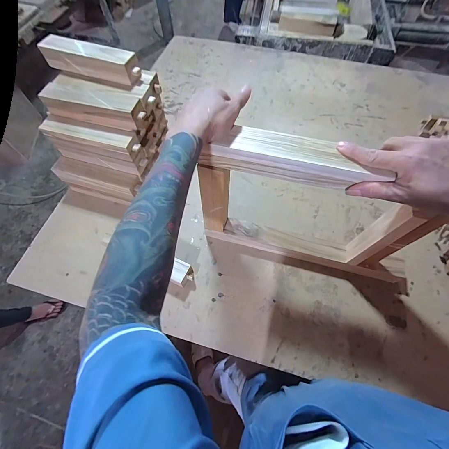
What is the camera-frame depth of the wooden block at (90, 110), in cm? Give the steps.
Edge pixels: (39, 95), (138, 115)
True span across the line of sight ≈ 22.1 cm
Span in the image = √((138 - 39)² + (115 - 95)²) = 101 px
Focal length ≈ 240 px
Depth = focal length × true span / span in the image = 240 × 22.1 / 101 = 52.5 cm
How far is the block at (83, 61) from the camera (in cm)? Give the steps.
Edge pixels: (37, 47), (141, 72)
True span across the line of sight ≈ 22.9 cm
Span in the image = √((141 - 37)² + (72 - 47)²) = 107 px
Depth = focal length × true span / span in the image = 240 × 22.9 / 107 = 51.4 cm
